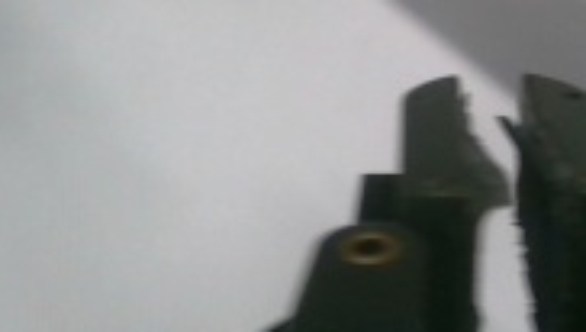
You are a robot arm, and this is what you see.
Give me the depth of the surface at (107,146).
It's 20.6 centimeters away.

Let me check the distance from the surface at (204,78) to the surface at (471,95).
Roughly 7.7 centimeters in a straight line.

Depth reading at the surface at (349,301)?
It's roughly 6.6 centimeters from the lens.

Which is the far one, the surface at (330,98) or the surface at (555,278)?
the surface at (330,98)

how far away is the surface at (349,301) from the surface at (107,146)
My estimate is 15.1 centimeters.

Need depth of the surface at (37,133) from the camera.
The depth is 21.4 centimeters.

